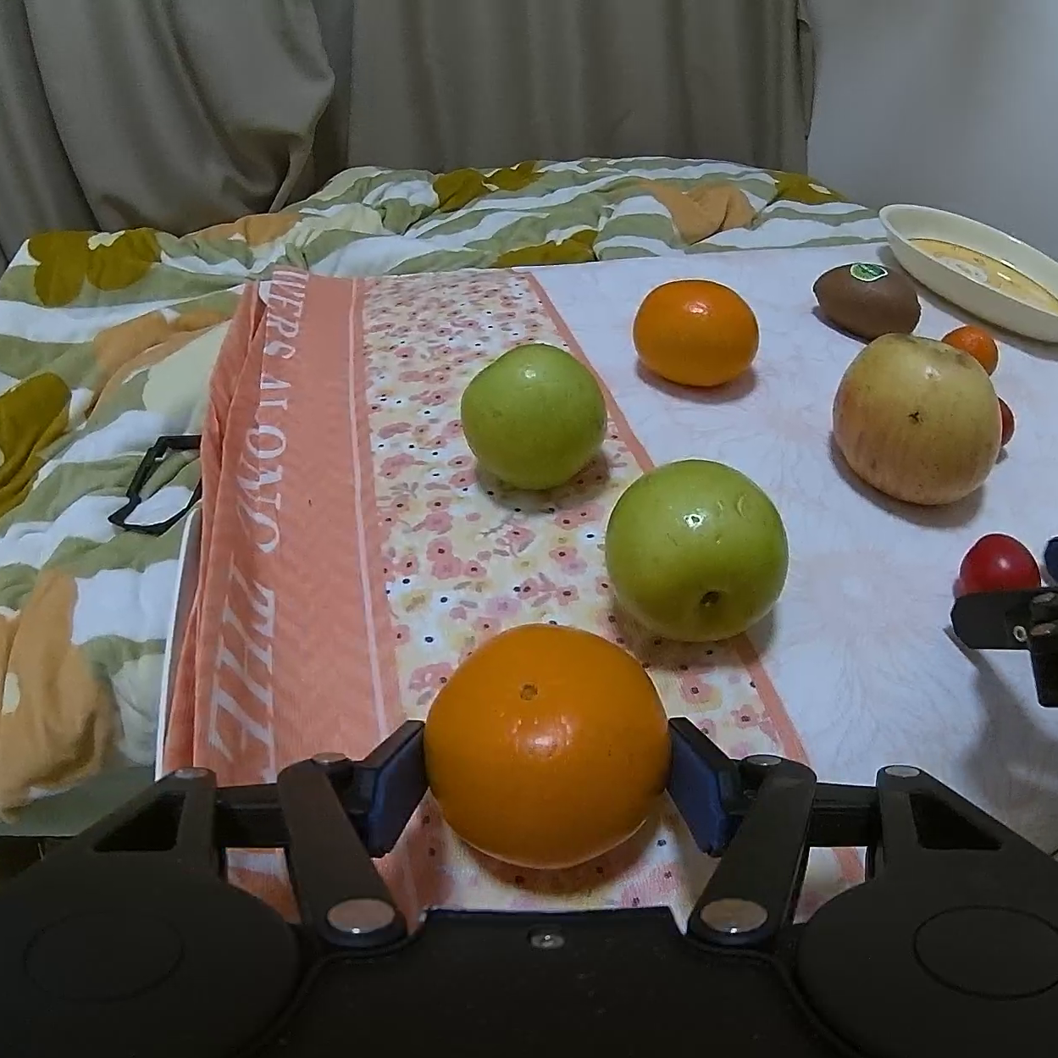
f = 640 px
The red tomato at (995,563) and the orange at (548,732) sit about 17 centimeters from each other.
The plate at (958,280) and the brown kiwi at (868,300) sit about 11 centimeters from each other.
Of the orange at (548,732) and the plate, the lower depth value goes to the orange.
